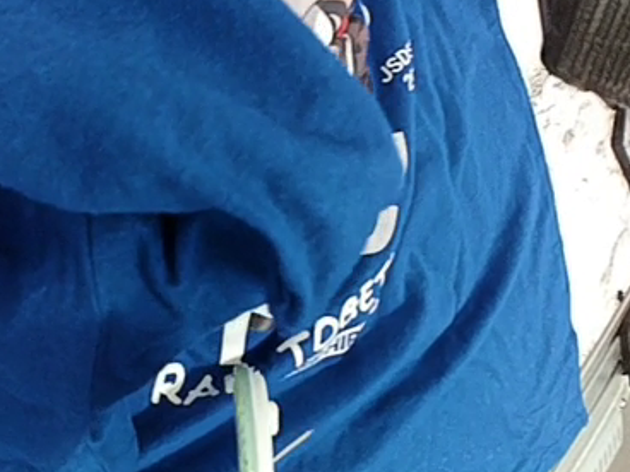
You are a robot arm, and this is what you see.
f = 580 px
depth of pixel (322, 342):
21.0 cm
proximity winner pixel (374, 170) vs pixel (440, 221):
pixel (374, 170)
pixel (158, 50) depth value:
8.0 cm
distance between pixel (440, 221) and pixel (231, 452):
15.0 cm
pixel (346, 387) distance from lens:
23.2 cm
